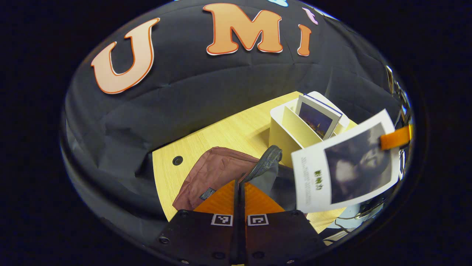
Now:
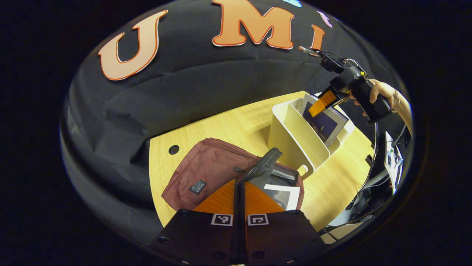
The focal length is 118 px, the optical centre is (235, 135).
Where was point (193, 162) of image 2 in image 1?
[201, 171]
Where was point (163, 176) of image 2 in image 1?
[171, 186]
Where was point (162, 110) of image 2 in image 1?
[162, 122]
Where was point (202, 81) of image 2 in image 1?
[199, 91]
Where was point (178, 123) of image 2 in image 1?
[179, 134]
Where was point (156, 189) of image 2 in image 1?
[165, 200]
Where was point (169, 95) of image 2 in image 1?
[168, 107]
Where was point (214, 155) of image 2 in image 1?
[222, 163]
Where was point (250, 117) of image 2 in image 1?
[248, 122]
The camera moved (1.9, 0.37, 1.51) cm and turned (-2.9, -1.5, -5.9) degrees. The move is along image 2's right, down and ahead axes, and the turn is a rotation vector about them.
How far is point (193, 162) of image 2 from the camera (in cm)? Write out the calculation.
In image 1: (201, 171)
Lens distortion: too large to triangulate
Estimated depth ≈ 33.1 cm
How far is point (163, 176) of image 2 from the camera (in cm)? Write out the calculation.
In image 1: (171, 186)
Lens distortion: too large to triangulate
Estimated depth ≈ 41.7 cm
